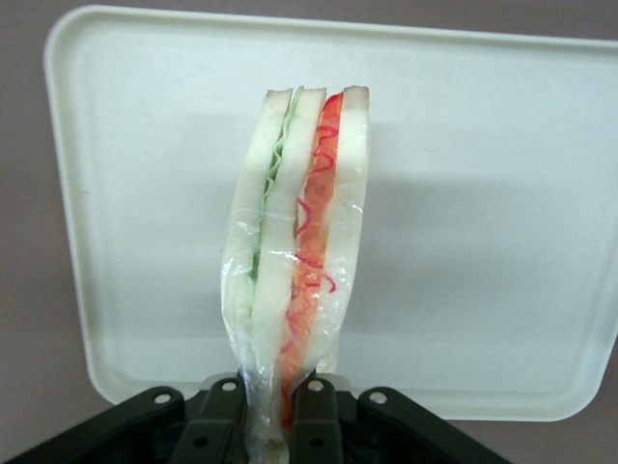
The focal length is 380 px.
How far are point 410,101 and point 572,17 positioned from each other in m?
0.10

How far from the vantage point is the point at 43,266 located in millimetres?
258

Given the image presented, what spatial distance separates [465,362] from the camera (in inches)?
11.15

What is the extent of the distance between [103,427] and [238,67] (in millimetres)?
194

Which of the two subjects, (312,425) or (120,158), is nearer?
(312,425)

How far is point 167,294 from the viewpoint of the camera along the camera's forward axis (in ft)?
0.86

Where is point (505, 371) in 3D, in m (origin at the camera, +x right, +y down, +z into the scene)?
(0.149, 0.104, 0.287)

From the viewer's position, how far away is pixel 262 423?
4.87 inches

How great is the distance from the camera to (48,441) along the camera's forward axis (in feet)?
0.30

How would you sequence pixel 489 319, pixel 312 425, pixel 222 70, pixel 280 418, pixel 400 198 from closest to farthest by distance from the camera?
1. pixel 312 425
2. pixel 280 418
3. pixel 222 70
4. pixel 400 198
5. pixel 489 319

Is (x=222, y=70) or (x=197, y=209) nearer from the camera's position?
(x=222, y=70)

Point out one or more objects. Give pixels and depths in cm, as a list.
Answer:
- wrapped sandwich (298, 242): 13.6 cm

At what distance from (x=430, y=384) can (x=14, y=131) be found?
334 millimetres

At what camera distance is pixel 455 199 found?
9.66 inches

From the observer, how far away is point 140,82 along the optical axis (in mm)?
222

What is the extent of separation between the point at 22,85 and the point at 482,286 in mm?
323

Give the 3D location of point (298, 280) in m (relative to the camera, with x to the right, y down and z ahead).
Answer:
(-0.004, 0.015, 0.132)

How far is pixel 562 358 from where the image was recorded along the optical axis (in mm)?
284
